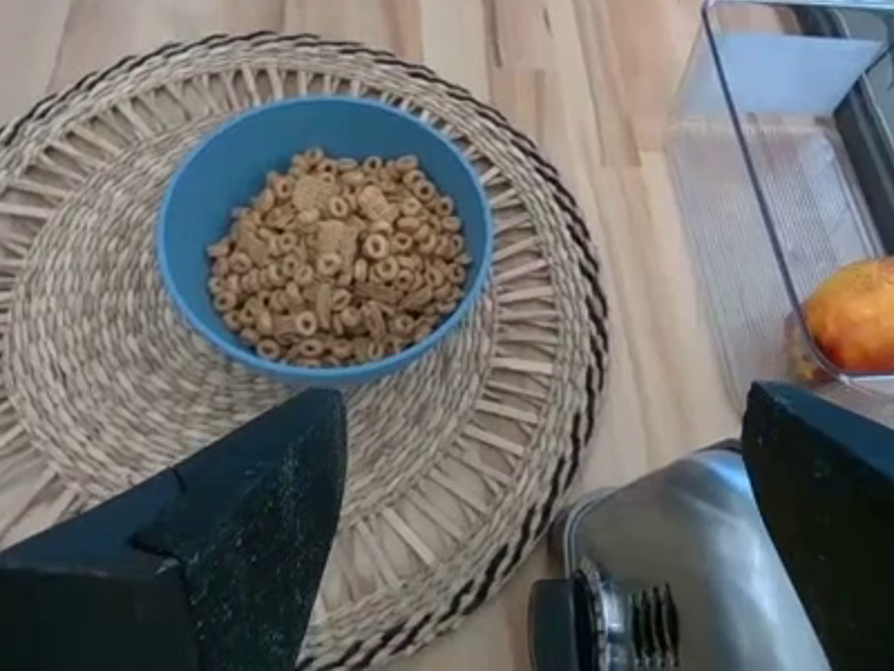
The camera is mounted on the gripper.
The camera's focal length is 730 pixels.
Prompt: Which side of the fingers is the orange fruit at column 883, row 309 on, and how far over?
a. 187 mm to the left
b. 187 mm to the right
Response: b

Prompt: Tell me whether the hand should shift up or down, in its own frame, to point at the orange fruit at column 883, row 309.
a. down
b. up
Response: a

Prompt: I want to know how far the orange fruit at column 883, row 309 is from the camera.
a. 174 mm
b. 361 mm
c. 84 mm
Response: b

